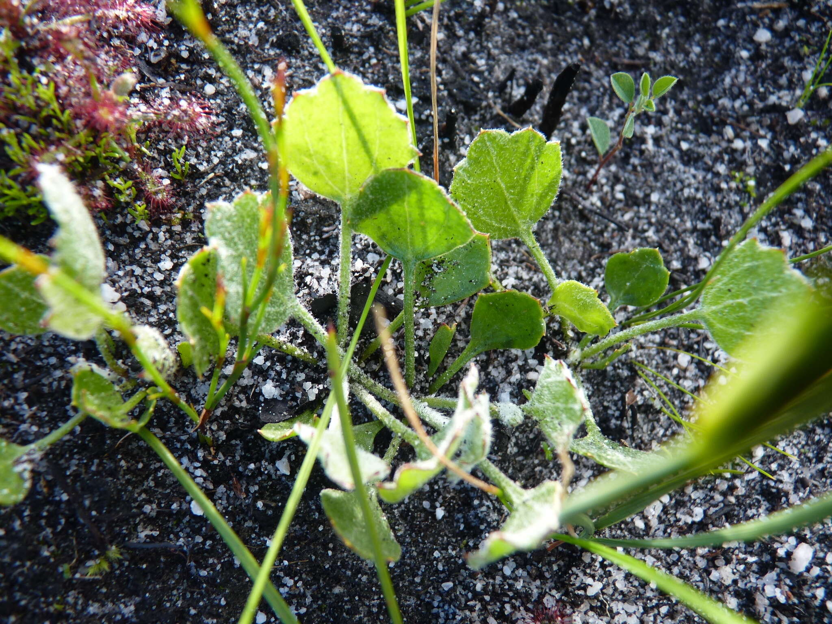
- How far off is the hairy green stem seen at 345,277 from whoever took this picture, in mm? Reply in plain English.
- The estimated depth of the hairy green stem seen at 345,277 from the camera is 105 mm.
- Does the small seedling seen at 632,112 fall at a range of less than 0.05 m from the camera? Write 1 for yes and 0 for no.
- 0
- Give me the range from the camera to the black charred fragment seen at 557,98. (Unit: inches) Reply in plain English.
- From the viewpoint of this photo, the black charred fragment seen at 557,98 is 4.9 in away.
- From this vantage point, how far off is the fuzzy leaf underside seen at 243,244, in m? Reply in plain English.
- The distance from the camera to the fuzzy leaf underside seen at 243,244 is 0.092 m.
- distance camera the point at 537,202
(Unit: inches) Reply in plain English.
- Looking through the camera, the point at 537,202 is about 4.5 in away.
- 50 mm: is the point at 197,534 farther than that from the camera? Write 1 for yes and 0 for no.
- 1
